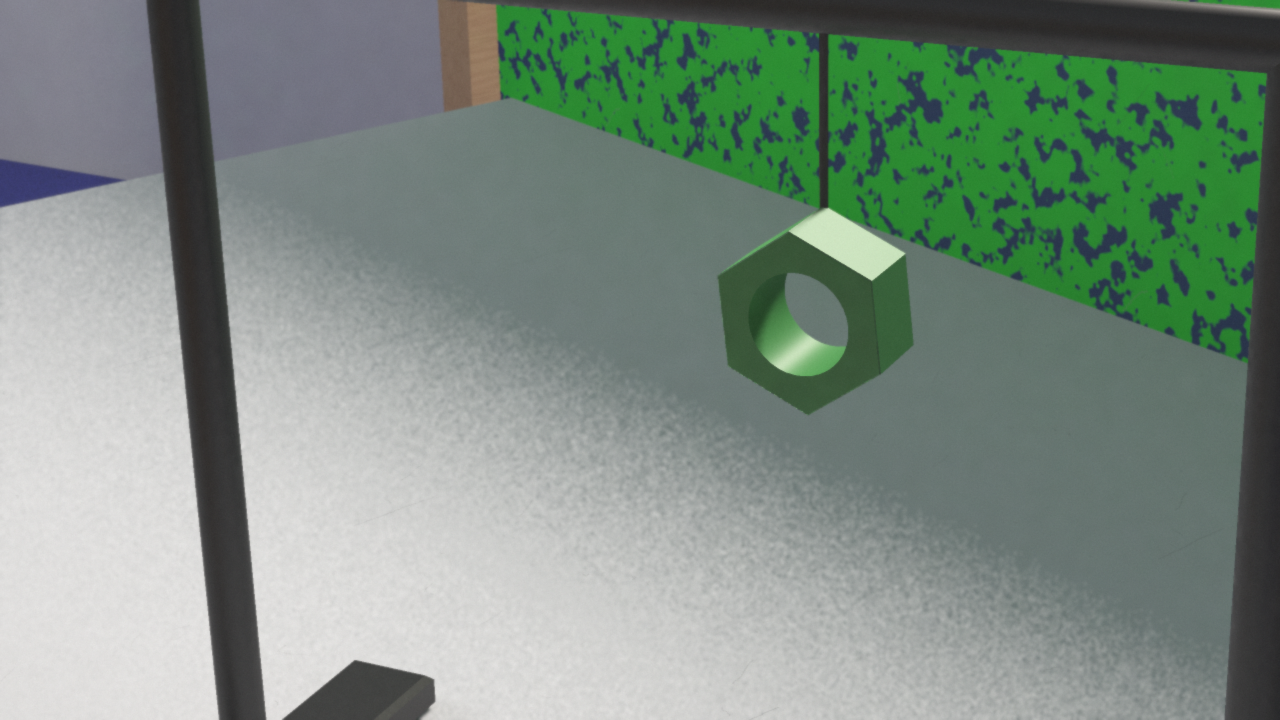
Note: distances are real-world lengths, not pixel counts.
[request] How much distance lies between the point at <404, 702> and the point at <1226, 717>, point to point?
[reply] Approximately 289 millimeters.
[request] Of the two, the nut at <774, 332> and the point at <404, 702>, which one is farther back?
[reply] The point at <404, 702>.
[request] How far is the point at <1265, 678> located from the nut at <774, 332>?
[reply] Approximately 136 millimeters.
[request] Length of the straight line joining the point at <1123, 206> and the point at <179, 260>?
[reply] Approximately 535 millimeters.
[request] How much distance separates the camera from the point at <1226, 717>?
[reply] Approximately 573 millimeters.
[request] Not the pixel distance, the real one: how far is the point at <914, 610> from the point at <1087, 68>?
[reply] Approximately 331 millimeters.
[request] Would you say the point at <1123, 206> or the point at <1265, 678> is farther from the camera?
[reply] The point at <1123, 206>.
